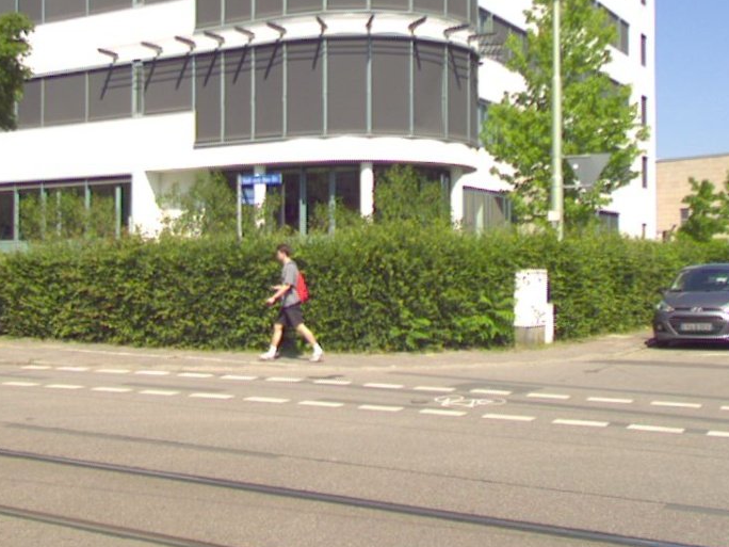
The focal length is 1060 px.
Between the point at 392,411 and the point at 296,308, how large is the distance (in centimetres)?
537

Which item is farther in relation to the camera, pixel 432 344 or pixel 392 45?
pixel 392 45

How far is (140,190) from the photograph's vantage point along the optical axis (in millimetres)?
29326

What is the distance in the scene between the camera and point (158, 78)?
28948 millimetres

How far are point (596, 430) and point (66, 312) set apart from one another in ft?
40.5

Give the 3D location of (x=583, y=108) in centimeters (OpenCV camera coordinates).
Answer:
(509, -378, 2572)

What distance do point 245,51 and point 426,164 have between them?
217 inches

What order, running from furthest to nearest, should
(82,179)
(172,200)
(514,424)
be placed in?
(82,179) > (172,200) > (514,424)

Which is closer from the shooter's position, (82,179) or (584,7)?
(584,7)

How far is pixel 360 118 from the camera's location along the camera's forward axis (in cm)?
2673

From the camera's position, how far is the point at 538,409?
11737mm

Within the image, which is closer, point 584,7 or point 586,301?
point 586,301

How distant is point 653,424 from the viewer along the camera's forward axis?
35.2ft

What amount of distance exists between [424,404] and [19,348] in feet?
33.4

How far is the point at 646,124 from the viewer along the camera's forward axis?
2718 centimetres

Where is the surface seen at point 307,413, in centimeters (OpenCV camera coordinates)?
(-61, 141, 1108)

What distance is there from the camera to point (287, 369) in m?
15.9

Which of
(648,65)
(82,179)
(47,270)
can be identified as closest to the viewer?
(47,270)

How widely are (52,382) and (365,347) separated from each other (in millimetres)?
5827

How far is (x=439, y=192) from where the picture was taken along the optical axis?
23364 mm

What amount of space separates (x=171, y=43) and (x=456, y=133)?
811 cm

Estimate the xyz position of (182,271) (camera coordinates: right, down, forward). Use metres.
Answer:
(-3.19, -0.03, 18.44)

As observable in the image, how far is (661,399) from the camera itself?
12859mm
